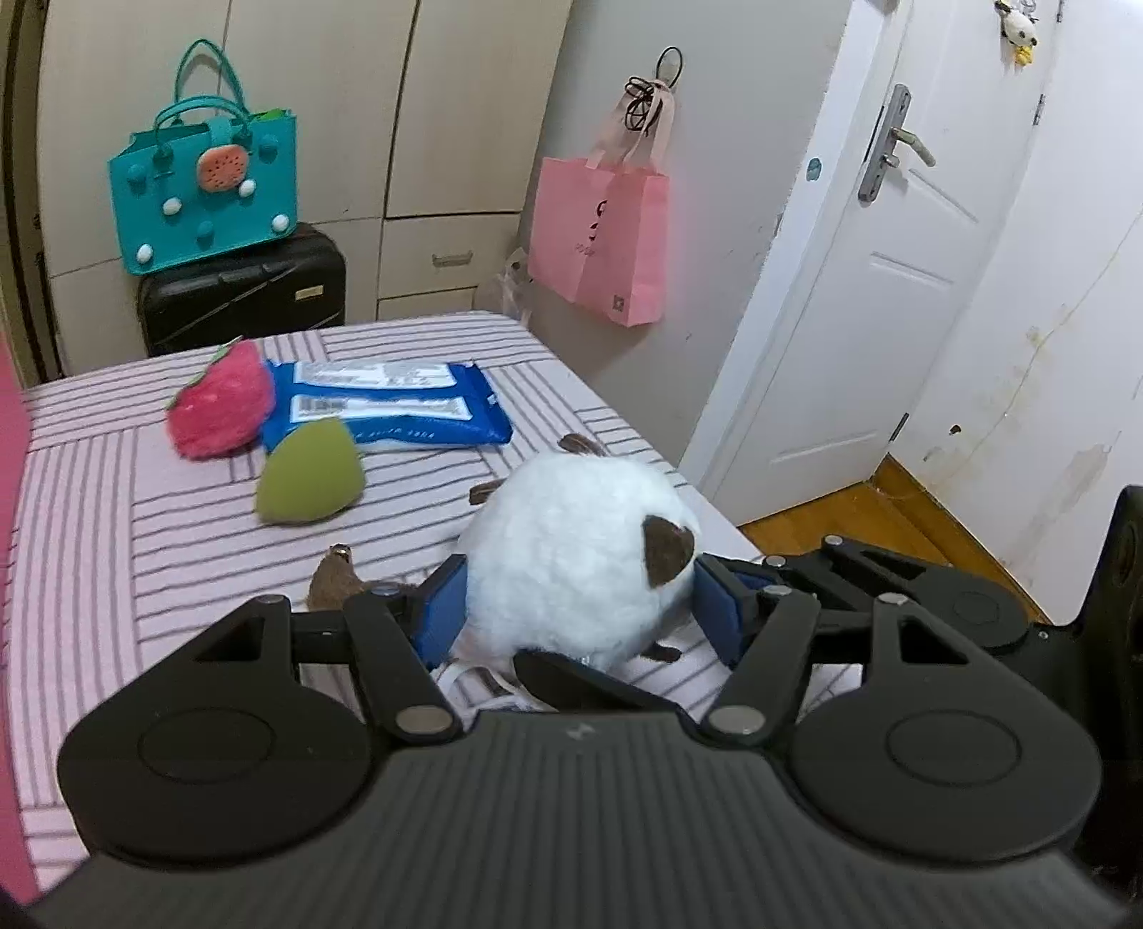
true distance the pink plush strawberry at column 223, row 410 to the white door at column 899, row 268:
1.122 meters
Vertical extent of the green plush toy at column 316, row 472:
0.036 meters
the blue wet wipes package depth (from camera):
0.260 meters
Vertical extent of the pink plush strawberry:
0.041 meters
